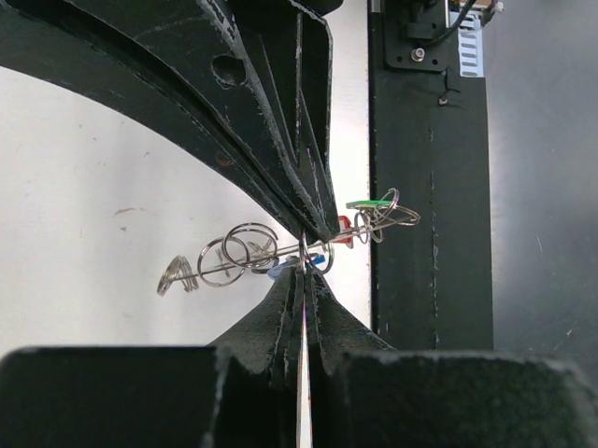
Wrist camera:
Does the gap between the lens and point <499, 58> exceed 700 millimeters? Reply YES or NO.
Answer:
NO
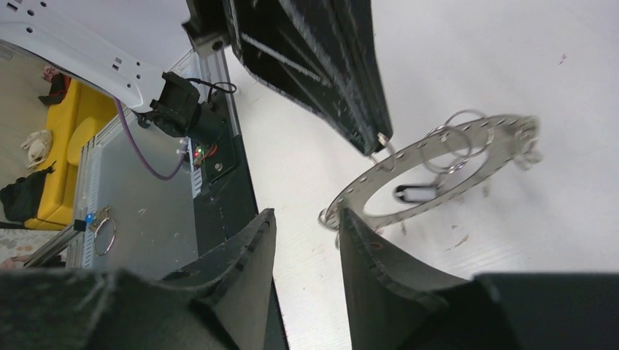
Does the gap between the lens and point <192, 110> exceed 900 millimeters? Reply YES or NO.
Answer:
NO
